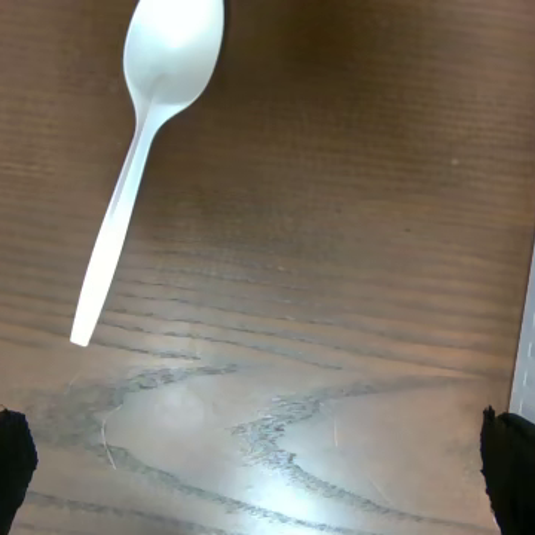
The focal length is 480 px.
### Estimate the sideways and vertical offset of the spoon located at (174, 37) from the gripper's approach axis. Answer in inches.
left 1.2 inches / up 2.8 inches

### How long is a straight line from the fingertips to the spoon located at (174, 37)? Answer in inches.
approx. 6.6 inches

